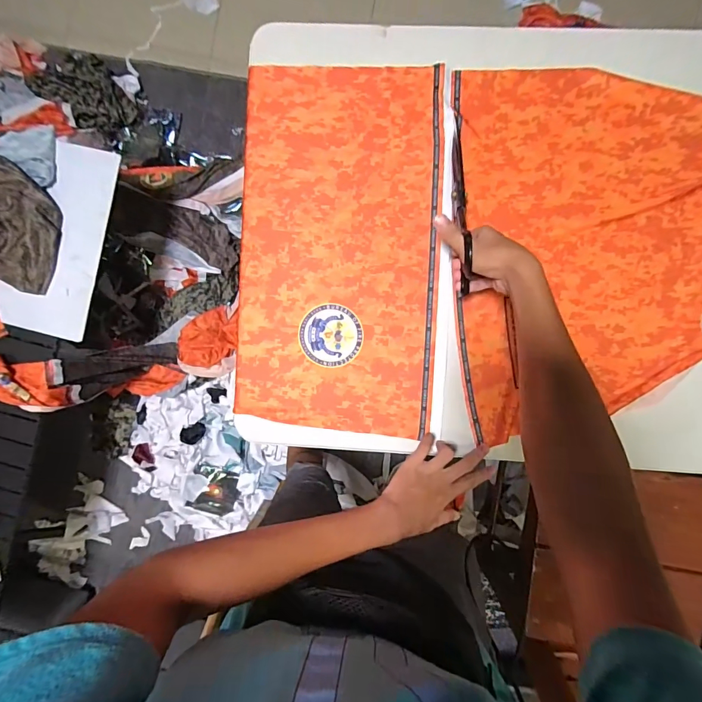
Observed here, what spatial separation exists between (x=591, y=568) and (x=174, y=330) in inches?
48.19

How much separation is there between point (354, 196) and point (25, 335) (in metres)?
0.848

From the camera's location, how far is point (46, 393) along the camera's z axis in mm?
870

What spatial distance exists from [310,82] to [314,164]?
0.368 ft

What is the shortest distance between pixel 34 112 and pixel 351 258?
1254mm

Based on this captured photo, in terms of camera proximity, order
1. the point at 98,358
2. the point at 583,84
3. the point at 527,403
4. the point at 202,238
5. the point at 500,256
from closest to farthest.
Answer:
the point at 527,403 < the point at 500,256 < the point at 583,84 < the point at 98,358 < the point at 202,238

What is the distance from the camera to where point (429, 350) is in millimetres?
539

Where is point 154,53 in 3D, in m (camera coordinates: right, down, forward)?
(-0.660, -0.998, 1.285)

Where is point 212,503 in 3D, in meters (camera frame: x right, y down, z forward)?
(-0.472, 0.518, 1.303)

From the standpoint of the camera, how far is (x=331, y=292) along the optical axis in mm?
541

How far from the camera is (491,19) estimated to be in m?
1.245

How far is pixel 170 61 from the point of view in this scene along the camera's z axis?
4.222ft

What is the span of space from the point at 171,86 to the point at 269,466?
130.2 centimetres

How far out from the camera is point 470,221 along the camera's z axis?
531 mm

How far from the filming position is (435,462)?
494 mm

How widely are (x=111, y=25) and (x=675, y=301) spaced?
5.838 ft

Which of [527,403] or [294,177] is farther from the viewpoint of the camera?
[294,177]

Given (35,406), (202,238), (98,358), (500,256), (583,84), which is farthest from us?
(202,238)

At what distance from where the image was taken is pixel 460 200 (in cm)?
48.9

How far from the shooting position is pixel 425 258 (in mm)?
534

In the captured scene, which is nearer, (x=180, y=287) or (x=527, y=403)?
(x=527, y=403)

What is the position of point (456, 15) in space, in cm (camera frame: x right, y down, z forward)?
(33.7, -107.3, 122.4)

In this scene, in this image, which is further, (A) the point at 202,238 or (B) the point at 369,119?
(A) the point at 202,238
